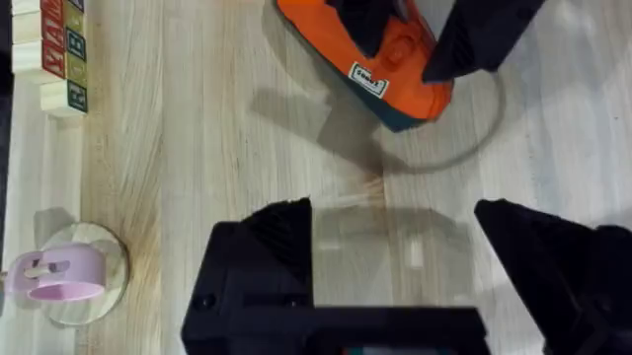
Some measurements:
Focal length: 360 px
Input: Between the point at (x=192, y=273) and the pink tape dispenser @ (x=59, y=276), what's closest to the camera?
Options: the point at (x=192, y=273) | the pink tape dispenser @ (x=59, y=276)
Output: the pink tape dispenser @ (x=59, y=276)
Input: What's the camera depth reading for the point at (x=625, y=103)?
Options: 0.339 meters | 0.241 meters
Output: 0.339 meters
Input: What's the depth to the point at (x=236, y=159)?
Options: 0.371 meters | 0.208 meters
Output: 0.371 meters
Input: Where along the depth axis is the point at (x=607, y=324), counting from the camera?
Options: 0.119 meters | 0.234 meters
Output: 0.119 meters
